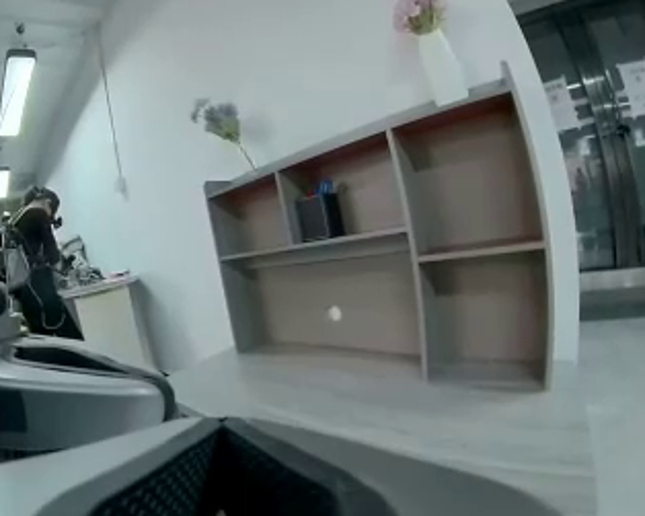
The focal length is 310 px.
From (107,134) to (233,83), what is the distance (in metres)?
0.80

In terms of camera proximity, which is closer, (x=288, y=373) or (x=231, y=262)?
(x=288, y=373)

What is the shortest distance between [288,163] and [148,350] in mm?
1040

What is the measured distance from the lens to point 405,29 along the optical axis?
0.41 m

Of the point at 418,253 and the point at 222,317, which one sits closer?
the point at 418,253

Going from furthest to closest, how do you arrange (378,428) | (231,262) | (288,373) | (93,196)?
(93,196)
(231,262)
(288,373)
(378,428)

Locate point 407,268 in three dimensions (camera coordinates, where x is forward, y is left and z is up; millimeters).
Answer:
(527, -140, -16)

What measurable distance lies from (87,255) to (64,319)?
81.6 centimetres

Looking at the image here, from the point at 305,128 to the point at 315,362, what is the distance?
44.6cm

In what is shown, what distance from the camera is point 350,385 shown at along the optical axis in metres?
0.47

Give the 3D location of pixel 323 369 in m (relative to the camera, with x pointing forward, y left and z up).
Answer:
(0.537, -0.007, -0.194)

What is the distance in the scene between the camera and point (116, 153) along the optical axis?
1.02m

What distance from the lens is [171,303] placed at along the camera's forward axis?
3.159 ft

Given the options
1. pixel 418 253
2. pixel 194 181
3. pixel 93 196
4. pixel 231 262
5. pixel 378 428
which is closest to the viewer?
pixel 378 428

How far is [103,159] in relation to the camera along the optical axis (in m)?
1.10

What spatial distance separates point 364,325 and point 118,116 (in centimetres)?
116.7

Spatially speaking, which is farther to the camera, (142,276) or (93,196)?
(93,196)

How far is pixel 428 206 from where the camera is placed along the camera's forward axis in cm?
48.9

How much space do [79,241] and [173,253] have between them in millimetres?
1065

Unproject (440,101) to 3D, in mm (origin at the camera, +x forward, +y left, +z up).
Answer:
(414, -169, 209)

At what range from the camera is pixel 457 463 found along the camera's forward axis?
27.7 centimetres

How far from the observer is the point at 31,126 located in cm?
139.5

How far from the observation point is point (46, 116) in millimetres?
1390
